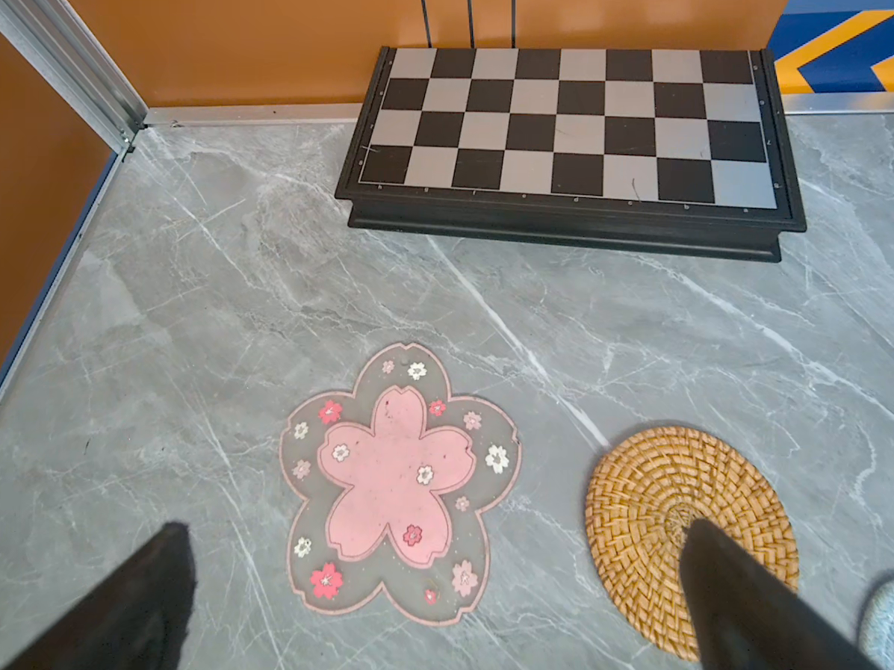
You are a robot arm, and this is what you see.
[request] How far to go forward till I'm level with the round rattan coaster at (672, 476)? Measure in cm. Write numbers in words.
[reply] fourteen centimetres
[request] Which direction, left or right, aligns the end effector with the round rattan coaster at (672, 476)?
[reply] right
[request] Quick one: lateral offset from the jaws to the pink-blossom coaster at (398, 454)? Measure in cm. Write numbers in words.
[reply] two centimetres to the left
